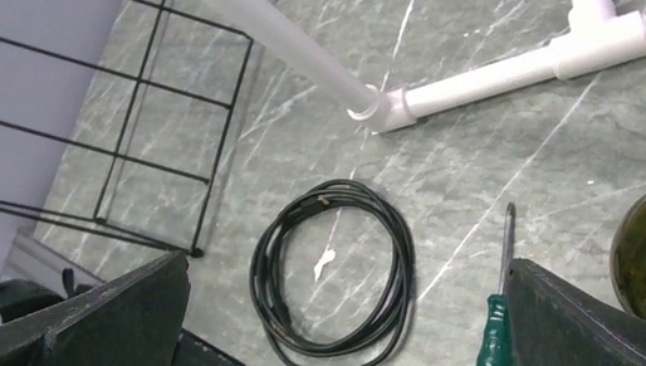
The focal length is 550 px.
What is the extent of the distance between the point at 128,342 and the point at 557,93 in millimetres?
403

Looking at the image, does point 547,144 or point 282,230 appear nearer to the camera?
point 547,144

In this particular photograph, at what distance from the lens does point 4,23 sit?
2.470ft

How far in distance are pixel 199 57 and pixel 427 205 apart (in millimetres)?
384

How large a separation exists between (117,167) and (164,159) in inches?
3.56

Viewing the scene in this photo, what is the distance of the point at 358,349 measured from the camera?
463 mm

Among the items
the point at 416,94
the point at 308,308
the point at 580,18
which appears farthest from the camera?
the point at 308,308

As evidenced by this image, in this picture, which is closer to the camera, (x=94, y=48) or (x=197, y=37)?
(x=197, y=37)

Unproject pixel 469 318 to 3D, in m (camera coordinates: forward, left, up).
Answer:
(0.423, -0.117, -0.108)

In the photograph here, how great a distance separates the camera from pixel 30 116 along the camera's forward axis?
801mm

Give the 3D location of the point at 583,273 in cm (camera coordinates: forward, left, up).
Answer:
(38.4, -19.2, -6.6)

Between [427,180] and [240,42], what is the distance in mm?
316

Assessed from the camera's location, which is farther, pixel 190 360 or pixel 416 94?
pixel 190 360

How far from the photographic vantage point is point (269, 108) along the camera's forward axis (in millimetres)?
611

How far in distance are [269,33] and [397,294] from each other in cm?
23.5

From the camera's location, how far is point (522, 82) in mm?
432

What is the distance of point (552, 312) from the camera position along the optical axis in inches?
4.26

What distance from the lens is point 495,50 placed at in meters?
0.472

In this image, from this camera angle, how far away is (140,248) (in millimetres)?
676

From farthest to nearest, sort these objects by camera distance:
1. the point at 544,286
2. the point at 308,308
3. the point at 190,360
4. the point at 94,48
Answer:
the point at 94,48, the point at 190,360, the point at 308,308, the point at 544,286

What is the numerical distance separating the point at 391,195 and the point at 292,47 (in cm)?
17.3

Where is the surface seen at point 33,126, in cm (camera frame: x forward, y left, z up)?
(80.5, 40.9, 7.9)

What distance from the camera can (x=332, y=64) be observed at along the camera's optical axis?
0.421 meters
